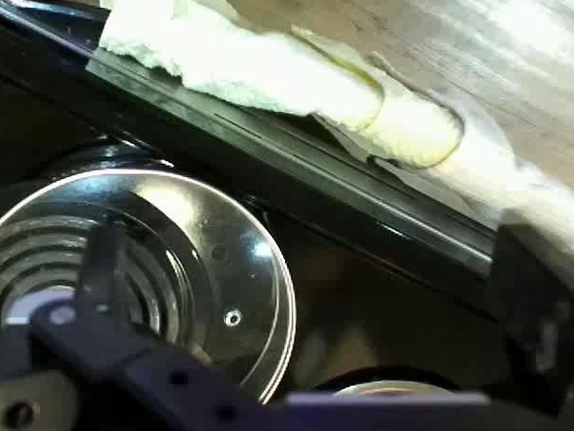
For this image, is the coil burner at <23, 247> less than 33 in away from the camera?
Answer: yes
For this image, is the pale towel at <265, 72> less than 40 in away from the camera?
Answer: yes
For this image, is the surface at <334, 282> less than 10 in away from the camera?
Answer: no
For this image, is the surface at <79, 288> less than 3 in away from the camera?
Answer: no
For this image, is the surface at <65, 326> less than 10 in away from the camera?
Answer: yes
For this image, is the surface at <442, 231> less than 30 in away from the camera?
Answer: yes
